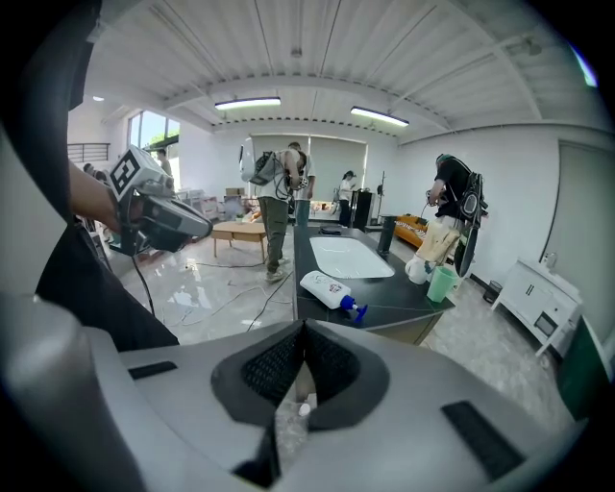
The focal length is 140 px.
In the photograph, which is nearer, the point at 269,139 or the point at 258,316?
the point at 258,316

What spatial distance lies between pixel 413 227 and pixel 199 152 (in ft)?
20.199

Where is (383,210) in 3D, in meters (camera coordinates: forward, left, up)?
(4.161, -2.413, 1.173)

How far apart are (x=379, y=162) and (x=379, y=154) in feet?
0.881

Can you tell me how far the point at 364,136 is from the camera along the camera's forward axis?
3.449 meters

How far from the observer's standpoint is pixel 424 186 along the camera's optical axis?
9.466ft

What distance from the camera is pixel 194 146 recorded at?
3.052 m

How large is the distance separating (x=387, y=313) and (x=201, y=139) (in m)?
5.354

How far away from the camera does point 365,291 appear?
15.06 inches

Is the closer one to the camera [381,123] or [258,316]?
[258,316]

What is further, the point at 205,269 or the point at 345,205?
the point at 345,205

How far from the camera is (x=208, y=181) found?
3.497 meters

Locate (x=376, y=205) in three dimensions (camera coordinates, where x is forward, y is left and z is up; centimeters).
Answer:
(410.3, -212.4, 132.4)

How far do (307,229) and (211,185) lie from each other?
414.9 centimetres

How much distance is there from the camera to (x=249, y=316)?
3.660 feet

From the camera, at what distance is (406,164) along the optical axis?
3338 millimetres

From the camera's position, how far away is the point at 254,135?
3.254 meters

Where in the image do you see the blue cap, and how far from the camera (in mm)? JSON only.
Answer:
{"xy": [357, 310], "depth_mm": 293}
